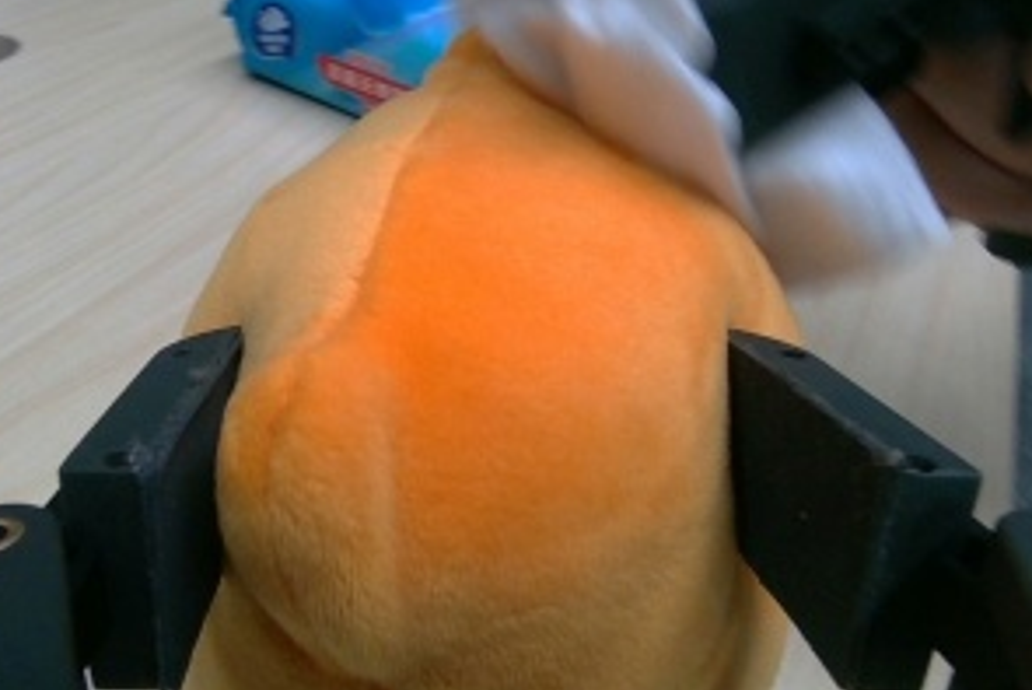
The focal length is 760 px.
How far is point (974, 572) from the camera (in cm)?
6.6
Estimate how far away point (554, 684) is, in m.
0.072
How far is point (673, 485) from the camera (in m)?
0.076
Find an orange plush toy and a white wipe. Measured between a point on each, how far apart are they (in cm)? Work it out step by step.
Orange plush toy: at (491, 436), depth ≈ 7.2 cm
White wipe: at (610, 29), depth ≈ 8.8 cm
Difference across the image ≈ 4.8 cm
Depth difference = 8.8 - 7.2 = 1.6 cm
Straight-line distance = √(difference across the image² + depth difference²) = √(4.8² + 1.6²) = 5.1 cm
